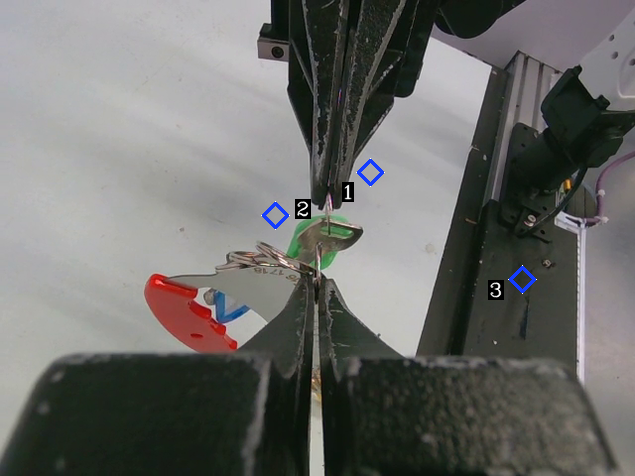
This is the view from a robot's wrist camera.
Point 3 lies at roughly 17 inches from the camera.
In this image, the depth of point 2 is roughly 16 inches.
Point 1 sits 18 inches from the camera.
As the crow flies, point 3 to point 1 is 8 inches.
